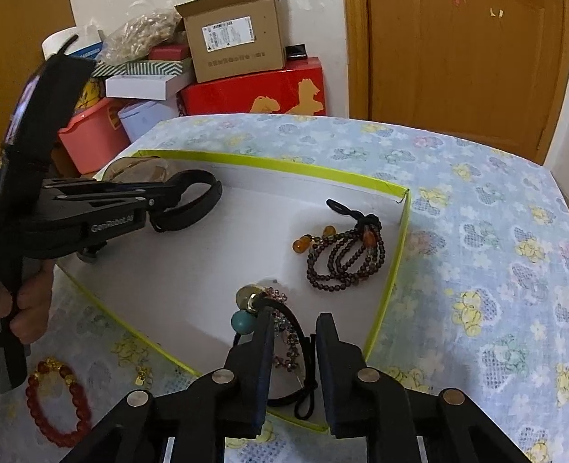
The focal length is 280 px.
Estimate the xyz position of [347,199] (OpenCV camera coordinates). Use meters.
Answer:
(0.044, -0.023, 0.194)

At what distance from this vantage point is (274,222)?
0.206 metres

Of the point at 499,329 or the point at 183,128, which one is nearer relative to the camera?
the point at 499,329

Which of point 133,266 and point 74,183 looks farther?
point 133,266

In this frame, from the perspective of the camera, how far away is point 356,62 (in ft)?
2.421

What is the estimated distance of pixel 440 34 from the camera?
600 millimetres

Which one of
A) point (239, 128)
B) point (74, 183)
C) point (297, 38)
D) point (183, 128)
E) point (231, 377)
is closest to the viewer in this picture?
point (231, 377)

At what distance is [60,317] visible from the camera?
6.68 inches

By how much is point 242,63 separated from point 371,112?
44.6cm

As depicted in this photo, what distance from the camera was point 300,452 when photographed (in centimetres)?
9.9

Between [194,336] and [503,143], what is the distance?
1208 mm

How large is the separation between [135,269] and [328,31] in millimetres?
845

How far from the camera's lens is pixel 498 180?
0.215 meters

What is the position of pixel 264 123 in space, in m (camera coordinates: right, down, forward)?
(-0.027, -0.140, 0.342)

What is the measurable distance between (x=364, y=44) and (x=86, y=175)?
0.970 m

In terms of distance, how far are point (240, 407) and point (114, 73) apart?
85.7 centimetres

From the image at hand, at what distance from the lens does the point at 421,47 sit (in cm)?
64.7

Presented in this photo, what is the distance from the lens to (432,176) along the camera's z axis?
8.93 inches

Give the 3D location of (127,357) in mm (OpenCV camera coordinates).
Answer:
(-99, 76, 143)

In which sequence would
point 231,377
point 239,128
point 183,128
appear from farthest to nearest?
point 183,128, point 239,128, point 231,377

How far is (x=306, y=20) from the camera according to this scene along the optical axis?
2.201ft

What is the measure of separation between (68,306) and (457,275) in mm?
294

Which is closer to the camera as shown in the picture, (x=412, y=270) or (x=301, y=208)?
(x=412, y=270)
